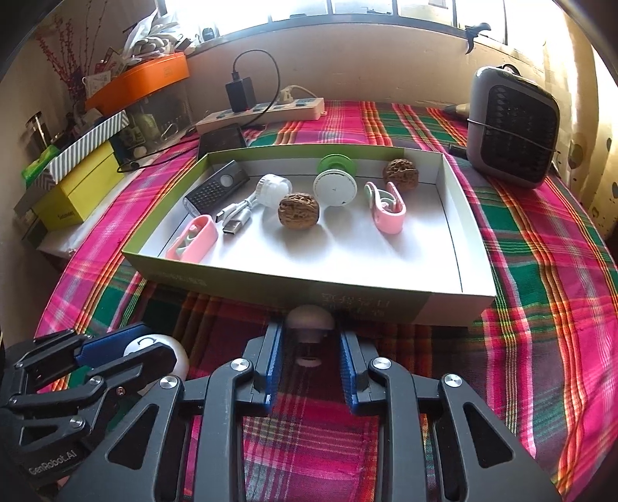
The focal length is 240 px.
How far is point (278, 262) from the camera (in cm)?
16.2
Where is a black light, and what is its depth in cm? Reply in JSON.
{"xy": [216, 189], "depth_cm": 19.9}
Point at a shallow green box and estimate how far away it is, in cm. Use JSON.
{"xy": [444, 305], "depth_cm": 9.9}
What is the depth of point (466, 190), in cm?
19.4
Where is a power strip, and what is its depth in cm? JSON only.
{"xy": [293, 113], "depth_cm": 35.0}
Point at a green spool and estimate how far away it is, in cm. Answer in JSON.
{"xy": [335, 164], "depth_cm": 18.6}
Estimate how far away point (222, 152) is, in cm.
22.3
